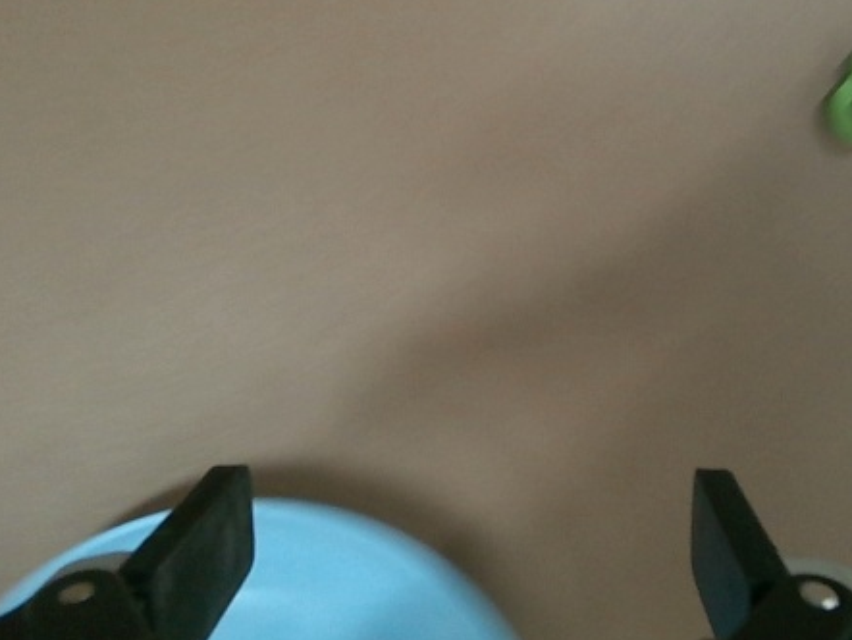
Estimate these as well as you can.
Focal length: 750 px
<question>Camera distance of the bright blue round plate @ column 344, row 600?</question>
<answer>25.9 centimetres</answer>
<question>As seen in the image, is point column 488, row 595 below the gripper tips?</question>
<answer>yes</answer>
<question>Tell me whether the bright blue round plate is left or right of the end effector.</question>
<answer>left</answer>
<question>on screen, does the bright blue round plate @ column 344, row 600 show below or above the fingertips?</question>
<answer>below</answer>
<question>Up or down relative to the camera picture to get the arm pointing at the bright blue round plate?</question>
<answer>down</answer>
